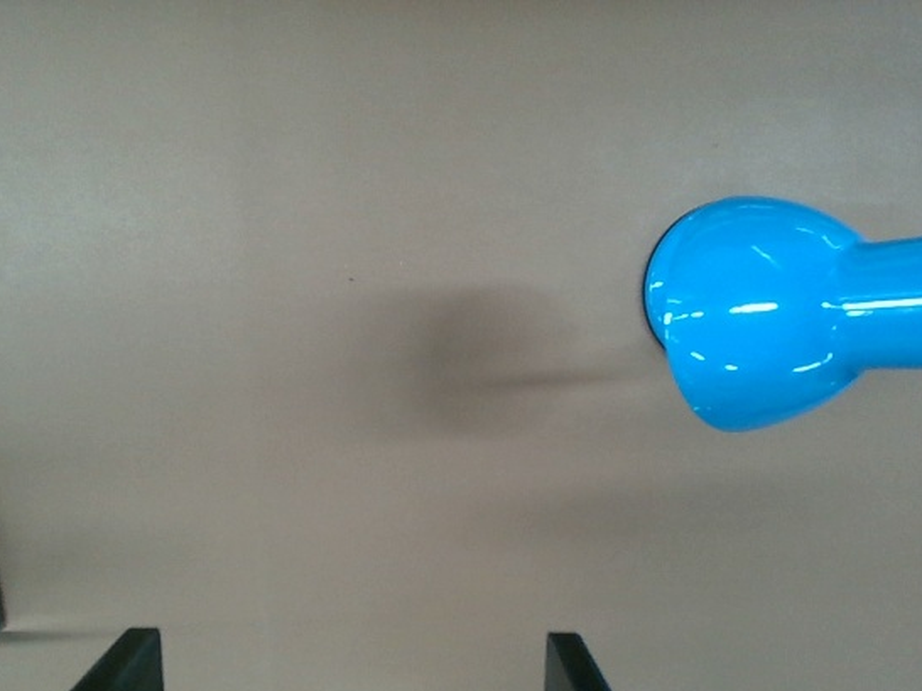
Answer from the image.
required lateral move for the blue desk lamp: Right.
fingertips to the blue desk lamp along approach axis: 14.4 cm.
in-hand camera vertical offset from the gripper's centerline to the blue desk lamp: 8.6 cm up.
